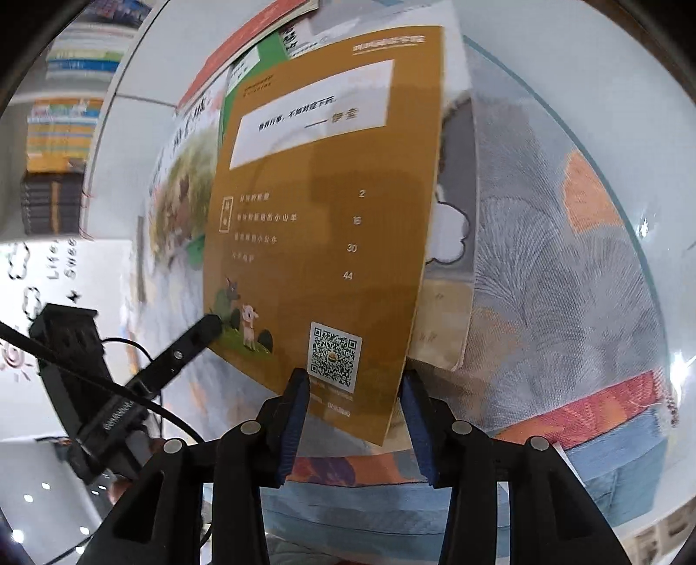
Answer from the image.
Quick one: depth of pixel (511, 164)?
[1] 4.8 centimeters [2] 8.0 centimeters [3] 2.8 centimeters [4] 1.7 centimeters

[2]

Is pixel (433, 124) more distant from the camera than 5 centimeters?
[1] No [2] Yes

[2]

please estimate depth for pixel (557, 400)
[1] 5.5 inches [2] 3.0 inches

[2]

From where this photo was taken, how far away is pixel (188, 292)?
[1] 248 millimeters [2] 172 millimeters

[1]

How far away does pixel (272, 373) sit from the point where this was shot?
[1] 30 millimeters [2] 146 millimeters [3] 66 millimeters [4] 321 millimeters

[2]

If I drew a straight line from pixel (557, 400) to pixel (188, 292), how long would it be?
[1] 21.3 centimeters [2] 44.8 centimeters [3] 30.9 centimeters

[3]

